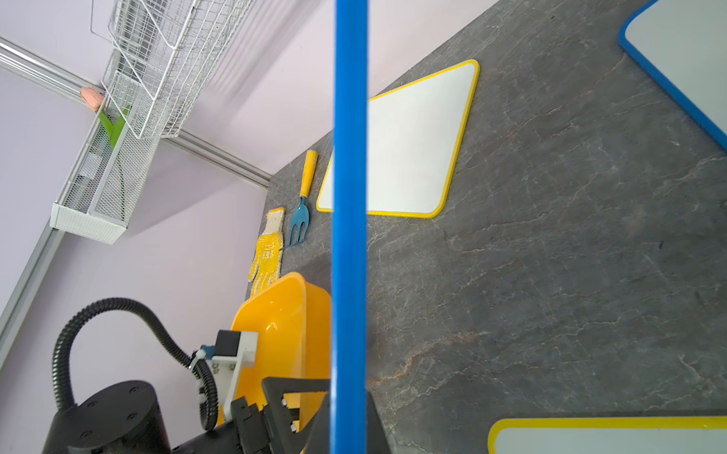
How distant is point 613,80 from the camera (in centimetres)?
30.4

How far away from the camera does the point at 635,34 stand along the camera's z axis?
0.302 m

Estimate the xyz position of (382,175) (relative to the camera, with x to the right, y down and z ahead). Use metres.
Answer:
(0.028, -0.074, 0.493)

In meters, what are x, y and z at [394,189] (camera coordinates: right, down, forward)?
(0.043, -0.051, 0.463)

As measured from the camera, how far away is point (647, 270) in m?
0.243

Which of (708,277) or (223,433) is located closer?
(708,277)

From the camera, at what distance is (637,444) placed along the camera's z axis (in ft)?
0.710

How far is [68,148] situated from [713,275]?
92.2cm

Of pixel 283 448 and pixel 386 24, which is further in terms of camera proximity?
pixel 386 24

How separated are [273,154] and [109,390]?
64.9cm

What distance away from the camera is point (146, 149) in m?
0.580

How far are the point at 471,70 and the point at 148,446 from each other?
1.628 ft

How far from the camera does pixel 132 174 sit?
0.552 meters

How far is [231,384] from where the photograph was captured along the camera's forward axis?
312 mm

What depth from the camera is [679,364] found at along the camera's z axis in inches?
8.52

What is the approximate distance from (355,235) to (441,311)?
12.31 inches

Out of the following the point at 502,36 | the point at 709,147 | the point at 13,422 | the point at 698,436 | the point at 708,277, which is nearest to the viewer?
the point at 698,436

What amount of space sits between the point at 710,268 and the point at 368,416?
0.863ft

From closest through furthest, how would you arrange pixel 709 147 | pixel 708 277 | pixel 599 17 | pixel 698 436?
1. pixel 698 436
2. pixel 708 277
3. pixel 709 147
4. pixel 599 17

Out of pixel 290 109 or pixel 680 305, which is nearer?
pixel 680 305

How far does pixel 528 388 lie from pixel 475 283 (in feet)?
0.316

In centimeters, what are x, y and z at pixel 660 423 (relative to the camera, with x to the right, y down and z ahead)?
(18.8, 11.7, 21.3)

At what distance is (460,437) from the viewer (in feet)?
0.960
